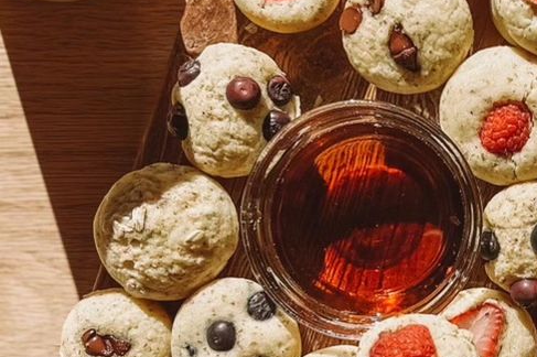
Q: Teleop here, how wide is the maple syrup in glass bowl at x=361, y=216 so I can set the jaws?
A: 0.087 m
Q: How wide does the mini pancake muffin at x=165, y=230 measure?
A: 0.050 m
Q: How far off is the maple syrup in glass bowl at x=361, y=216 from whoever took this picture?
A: 0.542 m
